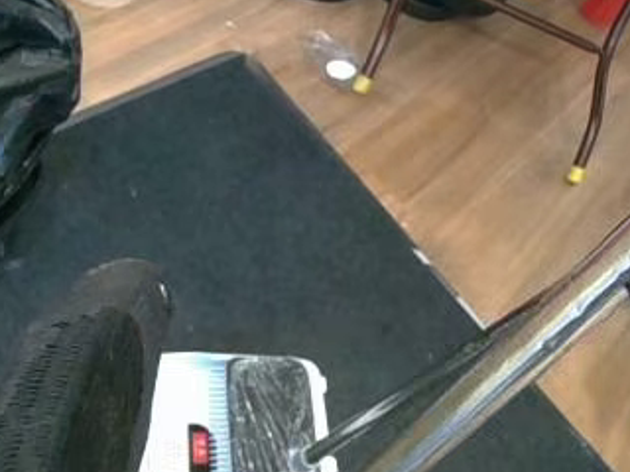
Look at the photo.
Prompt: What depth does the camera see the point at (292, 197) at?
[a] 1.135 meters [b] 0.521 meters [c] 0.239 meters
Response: a

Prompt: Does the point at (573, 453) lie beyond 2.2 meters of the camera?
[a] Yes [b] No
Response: b

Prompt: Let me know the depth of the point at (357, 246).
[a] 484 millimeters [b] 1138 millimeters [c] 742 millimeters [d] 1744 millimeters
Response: b

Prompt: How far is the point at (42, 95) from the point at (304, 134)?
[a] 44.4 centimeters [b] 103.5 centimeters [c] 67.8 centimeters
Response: a

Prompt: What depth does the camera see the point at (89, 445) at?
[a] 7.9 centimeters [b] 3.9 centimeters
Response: a

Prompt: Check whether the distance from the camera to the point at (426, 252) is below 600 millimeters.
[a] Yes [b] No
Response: b

